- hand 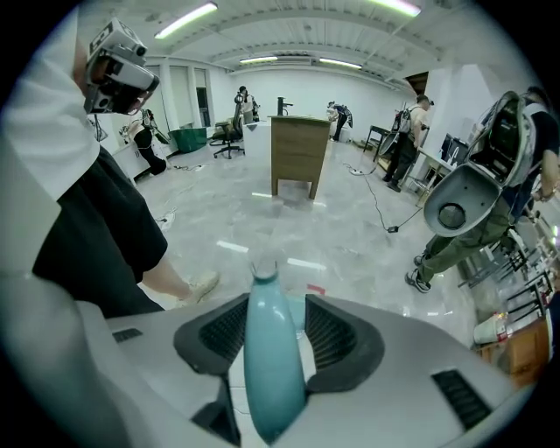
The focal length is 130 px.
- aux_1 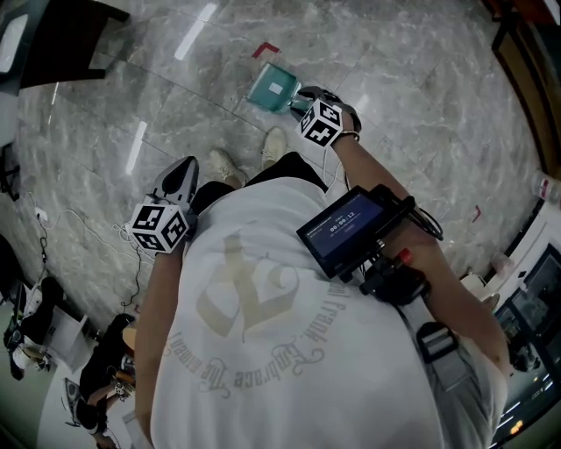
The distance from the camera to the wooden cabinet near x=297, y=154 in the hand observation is 3.4 ft.
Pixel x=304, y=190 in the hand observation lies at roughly 4.9 ft from the camera.
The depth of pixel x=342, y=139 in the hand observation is 13.1 ft.
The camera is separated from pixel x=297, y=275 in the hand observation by 2.6 ft.
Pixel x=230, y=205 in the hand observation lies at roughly 4.2 ft from the camera.
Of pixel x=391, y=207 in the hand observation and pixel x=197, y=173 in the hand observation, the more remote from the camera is pixel x=197, y=173 in the hand observation.
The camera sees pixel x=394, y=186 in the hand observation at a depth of 5.7 ft.
